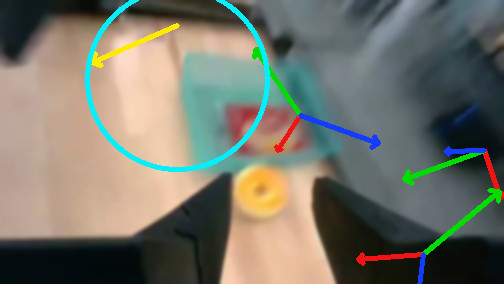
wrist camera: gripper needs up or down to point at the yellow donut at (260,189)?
down
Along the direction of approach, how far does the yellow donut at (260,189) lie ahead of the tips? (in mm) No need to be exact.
241 mm
